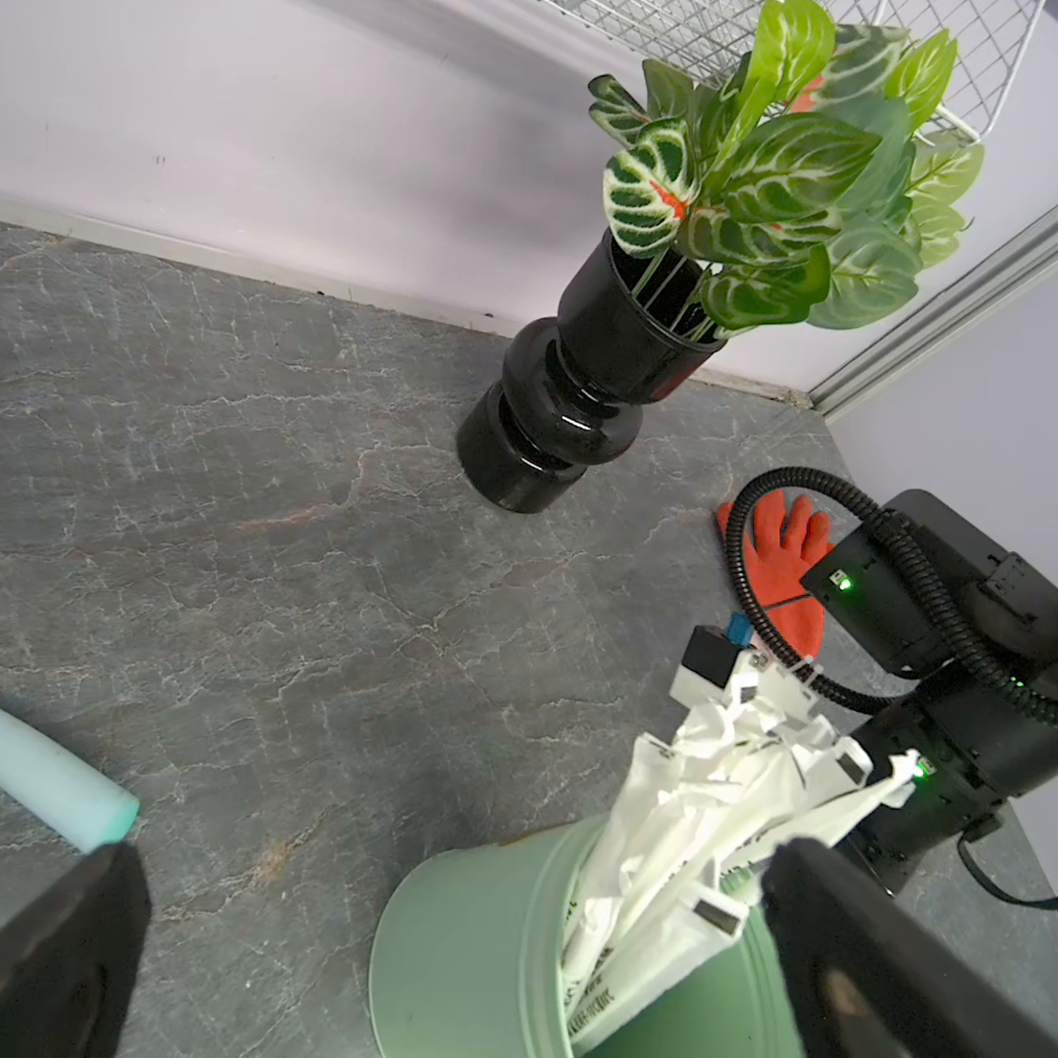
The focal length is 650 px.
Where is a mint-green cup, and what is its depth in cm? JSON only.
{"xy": [471, 925], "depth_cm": 24.4}
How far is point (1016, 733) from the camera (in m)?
0.262
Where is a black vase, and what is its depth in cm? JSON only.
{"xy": [592, 362], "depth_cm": 36.7}
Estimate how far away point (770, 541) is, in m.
0.593
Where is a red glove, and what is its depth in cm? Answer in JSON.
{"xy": [784, 546], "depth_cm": 60.7}
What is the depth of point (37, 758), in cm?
26.6
